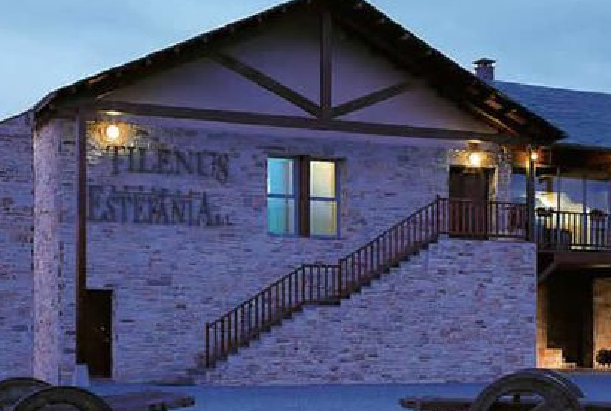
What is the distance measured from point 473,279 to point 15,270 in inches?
357

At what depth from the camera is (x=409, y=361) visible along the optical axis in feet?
86.4

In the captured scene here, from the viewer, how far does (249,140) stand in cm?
2687

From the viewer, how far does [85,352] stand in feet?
82.8

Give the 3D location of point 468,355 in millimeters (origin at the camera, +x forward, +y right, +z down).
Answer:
(27131, 3249, 2981)

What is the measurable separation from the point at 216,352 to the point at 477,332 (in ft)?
18.4

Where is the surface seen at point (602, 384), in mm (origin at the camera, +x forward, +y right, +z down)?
(24708, 5383, 3250)

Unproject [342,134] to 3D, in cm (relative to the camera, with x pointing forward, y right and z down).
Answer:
(2744, 74, -143)

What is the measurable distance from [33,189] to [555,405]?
18.3m

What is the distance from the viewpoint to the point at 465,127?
2876 centimetres

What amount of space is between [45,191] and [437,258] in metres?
7.79

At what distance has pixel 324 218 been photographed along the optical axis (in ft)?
91.0

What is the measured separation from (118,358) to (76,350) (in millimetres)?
1074

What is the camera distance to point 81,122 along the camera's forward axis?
24.4 metres

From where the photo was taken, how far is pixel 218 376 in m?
24.3

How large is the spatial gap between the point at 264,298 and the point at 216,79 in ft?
14.3

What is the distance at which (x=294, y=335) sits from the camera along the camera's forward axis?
2501cm

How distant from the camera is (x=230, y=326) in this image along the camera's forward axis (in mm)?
25592
